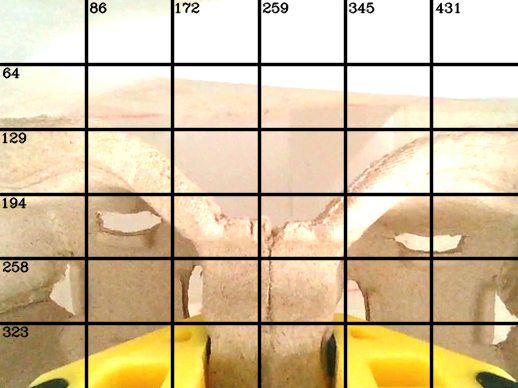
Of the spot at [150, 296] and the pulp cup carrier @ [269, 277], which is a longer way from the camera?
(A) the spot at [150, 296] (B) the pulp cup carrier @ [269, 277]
A
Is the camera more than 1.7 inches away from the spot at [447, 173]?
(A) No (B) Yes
B
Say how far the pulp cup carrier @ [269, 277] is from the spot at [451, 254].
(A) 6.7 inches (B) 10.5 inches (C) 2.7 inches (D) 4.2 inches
C
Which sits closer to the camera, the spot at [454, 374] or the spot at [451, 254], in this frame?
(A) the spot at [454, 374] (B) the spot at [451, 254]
A
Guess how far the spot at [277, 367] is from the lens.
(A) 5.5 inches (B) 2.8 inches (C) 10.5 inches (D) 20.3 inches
B
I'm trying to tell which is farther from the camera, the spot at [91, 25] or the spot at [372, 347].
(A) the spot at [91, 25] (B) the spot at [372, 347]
A
